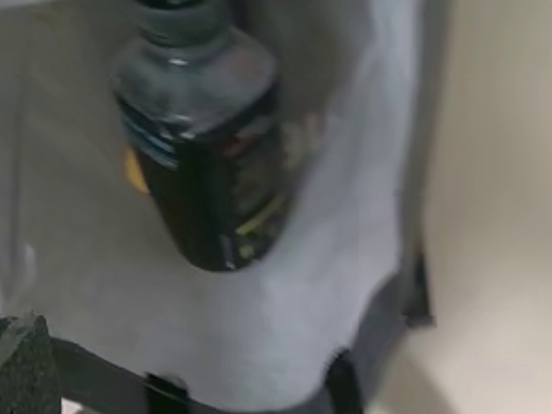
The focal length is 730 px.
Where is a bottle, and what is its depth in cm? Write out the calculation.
Location: (196, 80)
Opposite edges: (127, 134), (278, 113)
Span in pixels = sqrt((278 - 127)^2 + (134 - 113)^2) = 152 px
True span: about 7.0 cm
Depth = focal length * true span / span in pixels = 730 * 7.0 / 152 = 33.6 cm
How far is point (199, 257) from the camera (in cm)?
39.2
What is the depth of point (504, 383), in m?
0.374
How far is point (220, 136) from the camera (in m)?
0.321
